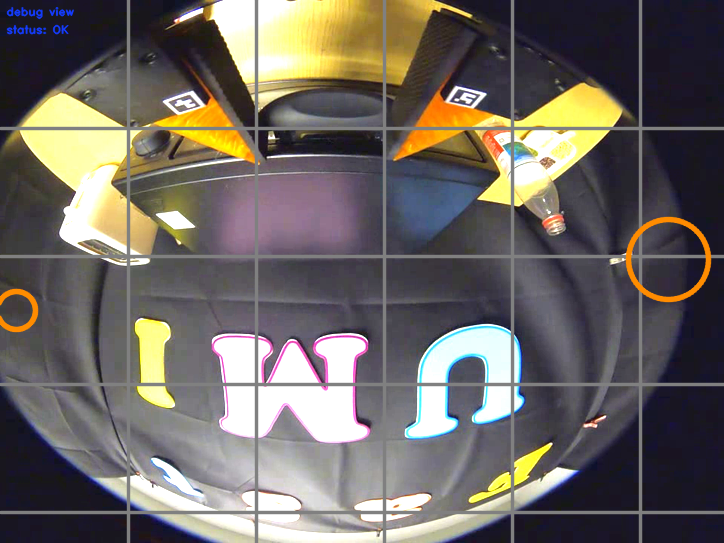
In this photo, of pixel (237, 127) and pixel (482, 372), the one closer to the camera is pixel (237, 127).
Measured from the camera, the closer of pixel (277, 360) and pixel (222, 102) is pixel (222, 102).
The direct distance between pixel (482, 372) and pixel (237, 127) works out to 69 centimetres.
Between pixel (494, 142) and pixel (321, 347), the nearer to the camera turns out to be pixel (494, 142).
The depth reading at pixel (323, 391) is 48 centimetres.
